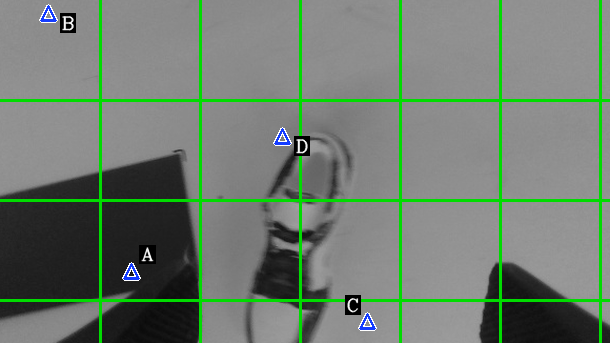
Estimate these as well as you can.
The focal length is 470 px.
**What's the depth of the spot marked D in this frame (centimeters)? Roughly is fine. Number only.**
37

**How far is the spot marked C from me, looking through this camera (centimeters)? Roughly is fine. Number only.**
34

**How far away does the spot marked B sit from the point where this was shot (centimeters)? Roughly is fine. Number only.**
43

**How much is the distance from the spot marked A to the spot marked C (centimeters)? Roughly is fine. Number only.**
19

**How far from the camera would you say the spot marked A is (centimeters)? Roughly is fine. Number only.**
38

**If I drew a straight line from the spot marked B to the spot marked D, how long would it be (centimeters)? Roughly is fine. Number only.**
25

